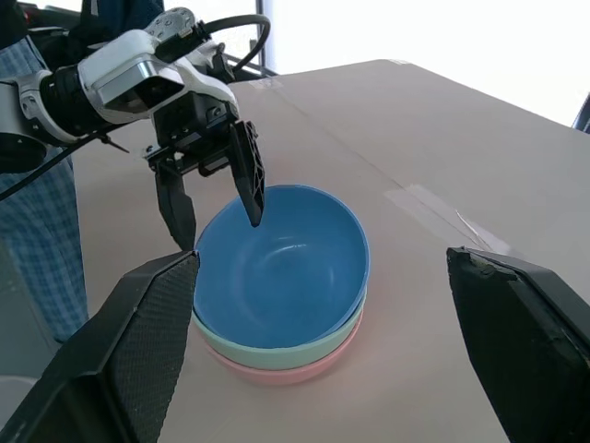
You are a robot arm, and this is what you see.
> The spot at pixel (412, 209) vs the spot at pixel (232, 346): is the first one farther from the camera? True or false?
True
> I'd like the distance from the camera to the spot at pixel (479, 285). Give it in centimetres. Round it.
8
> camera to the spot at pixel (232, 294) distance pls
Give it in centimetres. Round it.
29
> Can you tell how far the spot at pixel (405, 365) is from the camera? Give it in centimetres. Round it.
29
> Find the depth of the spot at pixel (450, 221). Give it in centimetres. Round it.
43
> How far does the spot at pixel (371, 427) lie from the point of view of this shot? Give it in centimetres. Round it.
26
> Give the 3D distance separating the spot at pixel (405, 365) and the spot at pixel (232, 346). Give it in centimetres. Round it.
15
